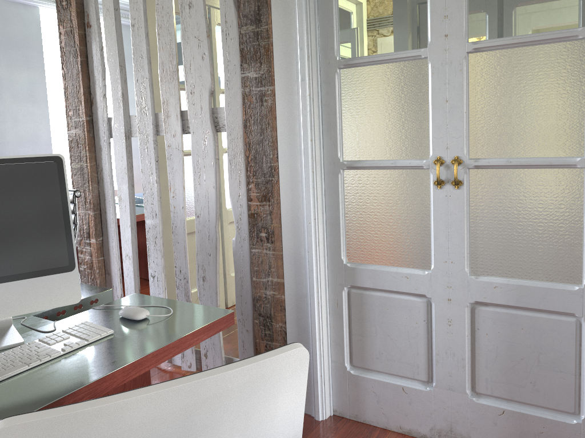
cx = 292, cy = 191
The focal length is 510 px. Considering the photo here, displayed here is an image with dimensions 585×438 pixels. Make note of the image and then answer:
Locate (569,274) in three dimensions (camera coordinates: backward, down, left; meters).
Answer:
(-1.71, 0.28, -0.94)

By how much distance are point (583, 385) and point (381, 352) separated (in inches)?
28.6

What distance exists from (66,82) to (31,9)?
10.6 ft

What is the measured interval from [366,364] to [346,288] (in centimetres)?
33

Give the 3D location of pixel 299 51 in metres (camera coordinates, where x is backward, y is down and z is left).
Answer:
(-2.06, -0.57, -0.03)

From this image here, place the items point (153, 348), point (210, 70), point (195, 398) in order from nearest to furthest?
1. point (195, 398)
2. point (153, 348)
3. point (210, 70)

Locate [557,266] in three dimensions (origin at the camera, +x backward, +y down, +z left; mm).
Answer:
(-1724, 257, -903)

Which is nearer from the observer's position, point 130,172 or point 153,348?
point 153,348

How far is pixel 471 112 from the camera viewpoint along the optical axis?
5.95ft

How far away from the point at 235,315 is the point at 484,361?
2061 mm

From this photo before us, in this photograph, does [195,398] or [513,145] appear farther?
[513,145]

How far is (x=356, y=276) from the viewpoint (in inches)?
83.2

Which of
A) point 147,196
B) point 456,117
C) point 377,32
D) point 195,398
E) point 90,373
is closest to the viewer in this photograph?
point 195,398

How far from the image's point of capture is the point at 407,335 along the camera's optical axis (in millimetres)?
2035

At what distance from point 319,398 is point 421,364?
1.59ft

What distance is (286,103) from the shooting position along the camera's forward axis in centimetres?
214

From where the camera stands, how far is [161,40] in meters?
2.54

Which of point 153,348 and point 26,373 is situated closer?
point 26,373

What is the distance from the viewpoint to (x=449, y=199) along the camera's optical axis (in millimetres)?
1875

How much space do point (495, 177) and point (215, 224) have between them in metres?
1.31

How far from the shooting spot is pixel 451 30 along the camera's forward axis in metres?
1.81

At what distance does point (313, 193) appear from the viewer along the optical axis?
2.11 metres

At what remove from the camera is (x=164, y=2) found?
2497 millimetres
